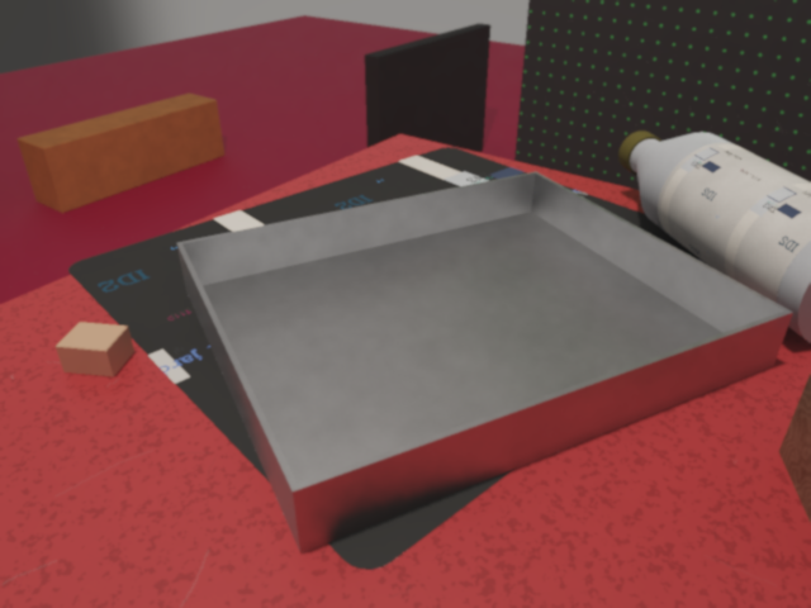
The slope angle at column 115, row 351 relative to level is 89°.
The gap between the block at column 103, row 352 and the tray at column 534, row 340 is 0.036 m.
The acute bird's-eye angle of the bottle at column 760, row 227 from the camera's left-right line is 76°.
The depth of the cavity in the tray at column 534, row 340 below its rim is 0.029 m.
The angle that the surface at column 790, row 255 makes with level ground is 65°.
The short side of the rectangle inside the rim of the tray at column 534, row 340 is 0.198 m.
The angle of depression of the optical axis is 32°.
